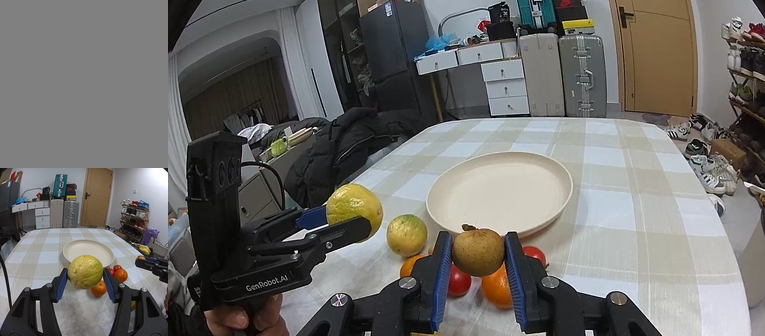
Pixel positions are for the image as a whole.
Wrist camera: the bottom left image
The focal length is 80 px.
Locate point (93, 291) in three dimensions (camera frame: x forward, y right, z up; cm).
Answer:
(19.6, 2.6, -10.8)

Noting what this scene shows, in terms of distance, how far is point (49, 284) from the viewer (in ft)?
0.242

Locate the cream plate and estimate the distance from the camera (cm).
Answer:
(73,250), 38.4 cm

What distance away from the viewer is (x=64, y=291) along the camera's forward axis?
20.9cm

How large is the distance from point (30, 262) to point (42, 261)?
5.3 cm

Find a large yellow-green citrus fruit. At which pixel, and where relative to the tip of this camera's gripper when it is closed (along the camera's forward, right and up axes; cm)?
(85, 272), offset (-3.5, -0.1, 0.5)

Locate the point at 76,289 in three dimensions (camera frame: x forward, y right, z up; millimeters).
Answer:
(222, -24, -113)

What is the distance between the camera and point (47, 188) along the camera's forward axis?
1.379m

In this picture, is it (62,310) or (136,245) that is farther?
(136,245)

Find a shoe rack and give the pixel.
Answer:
(134, 217)

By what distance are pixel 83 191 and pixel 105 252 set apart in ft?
8.295

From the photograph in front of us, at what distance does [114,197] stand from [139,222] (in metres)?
1.606

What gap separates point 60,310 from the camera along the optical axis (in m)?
0.157

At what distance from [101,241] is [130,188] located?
2.491 metres

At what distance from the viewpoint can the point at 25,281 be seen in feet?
0.664

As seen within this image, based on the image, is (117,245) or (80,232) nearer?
(117,245)

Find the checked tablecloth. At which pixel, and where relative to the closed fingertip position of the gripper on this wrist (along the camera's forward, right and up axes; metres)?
(36, 261), offset (0.164, -0.208, -0.011)

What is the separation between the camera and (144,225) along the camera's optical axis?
137.3 centimetres

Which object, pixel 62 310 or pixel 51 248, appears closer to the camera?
pixel 62 310

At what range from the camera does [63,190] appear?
4.888ft

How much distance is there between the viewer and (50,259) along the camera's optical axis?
1.048ft
